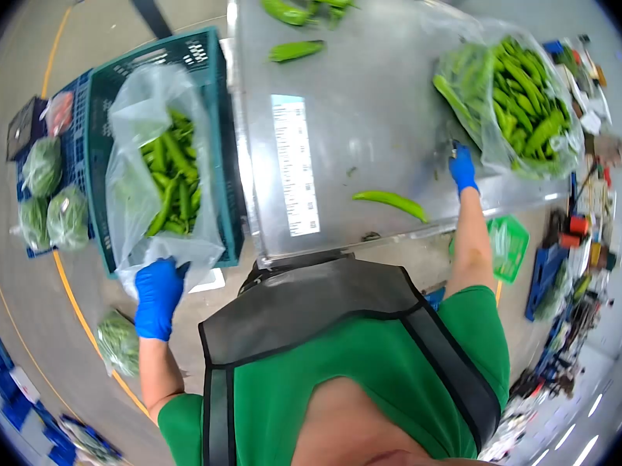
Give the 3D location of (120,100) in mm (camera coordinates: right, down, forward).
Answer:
(-318, -222, 256)

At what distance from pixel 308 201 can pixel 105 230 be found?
54.1 centimetres

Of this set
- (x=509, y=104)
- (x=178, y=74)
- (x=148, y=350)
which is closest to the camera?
(x=148, y=350)

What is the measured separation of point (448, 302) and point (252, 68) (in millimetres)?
562

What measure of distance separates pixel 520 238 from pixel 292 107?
2.071 m

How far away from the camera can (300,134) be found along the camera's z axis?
0.482 metres

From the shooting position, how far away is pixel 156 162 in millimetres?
535

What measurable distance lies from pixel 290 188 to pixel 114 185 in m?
0.458

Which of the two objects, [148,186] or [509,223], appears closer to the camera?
[148,186]

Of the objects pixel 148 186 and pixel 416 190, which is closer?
pixel 148 186

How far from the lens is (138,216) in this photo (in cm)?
42.5

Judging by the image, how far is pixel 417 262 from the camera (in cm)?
154.2

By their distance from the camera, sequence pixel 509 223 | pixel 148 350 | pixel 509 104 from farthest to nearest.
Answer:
1. pixel 509 223
2. pixel 509 104
3. pixel 148 350

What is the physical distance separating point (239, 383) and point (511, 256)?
216.5cm

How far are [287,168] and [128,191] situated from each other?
0.412 metres

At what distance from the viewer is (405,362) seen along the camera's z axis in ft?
0.633

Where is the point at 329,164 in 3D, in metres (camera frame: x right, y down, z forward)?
(0.041, -0.149, 0.509)

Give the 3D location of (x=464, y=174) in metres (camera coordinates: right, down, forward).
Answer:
(0.365, -0.139, 0.474)

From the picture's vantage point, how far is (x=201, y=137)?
1.314ft

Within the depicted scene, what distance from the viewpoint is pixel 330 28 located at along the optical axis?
437mm

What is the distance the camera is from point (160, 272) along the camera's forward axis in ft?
0.996

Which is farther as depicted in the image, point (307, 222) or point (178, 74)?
point (307, 222)

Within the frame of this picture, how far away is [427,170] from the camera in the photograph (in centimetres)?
57.6
